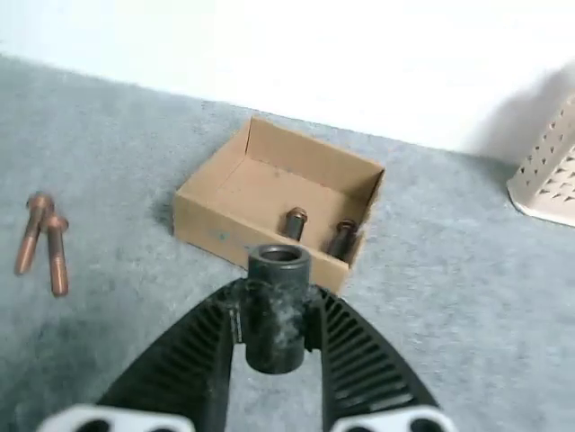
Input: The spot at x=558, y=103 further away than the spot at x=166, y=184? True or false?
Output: true
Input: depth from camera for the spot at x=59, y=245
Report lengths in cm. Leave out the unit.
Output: 32.2
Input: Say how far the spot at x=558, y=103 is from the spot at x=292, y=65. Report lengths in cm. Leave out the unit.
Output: 34.2
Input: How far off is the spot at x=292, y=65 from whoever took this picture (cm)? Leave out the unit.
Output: 50.3
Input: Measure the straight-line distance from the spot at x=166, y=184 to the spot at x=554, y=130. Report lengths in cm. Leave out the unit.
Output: 42.9
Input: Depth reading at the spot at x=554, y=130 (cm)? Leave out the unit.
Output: 45.9
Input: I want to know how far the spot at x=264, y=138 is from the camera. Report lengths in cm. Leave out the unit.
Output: 43.7
